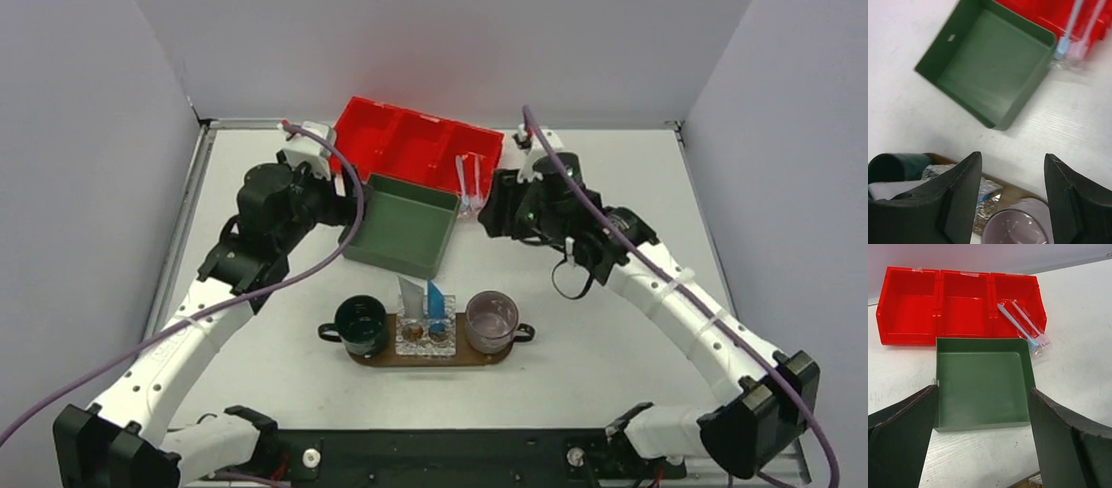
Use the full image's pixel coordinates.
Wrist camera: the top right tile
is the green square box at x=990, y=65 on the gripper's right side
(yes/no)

No.

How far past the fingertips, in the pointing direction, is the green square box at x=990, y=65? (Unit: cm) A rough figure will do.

29

